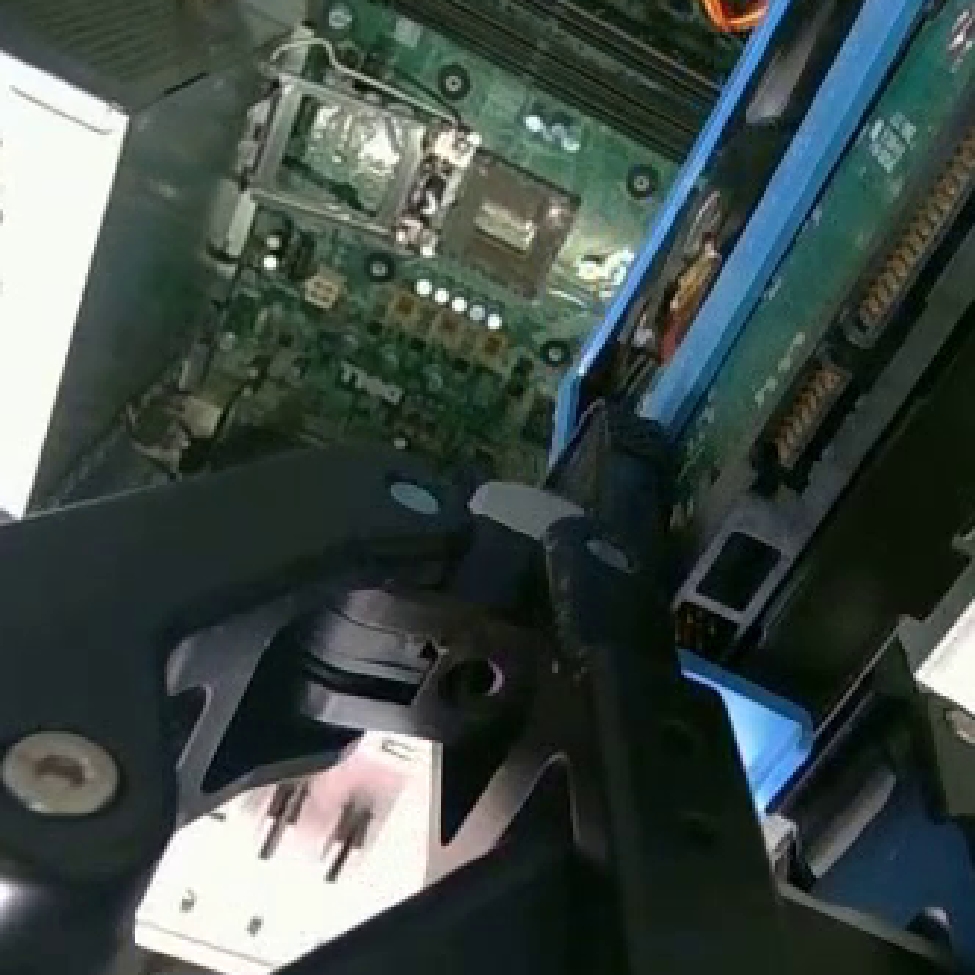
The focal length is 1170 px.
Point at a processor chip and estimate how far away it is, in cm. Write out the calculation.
Location: (512, 221)
Endpoints: (459, 200), (559, 250)
Span in pixels = √((559 − 459)² + (250 − 200)²) = 112 px
True span ≈ 4.1 cm
Distance = focal length × true span / span in pixels = 1170 × 4.1 / 112 = 42.8 cm
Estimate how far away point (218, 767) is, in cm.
9.8
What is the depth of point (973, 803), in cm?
11.2
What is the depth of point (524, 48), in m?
0.398
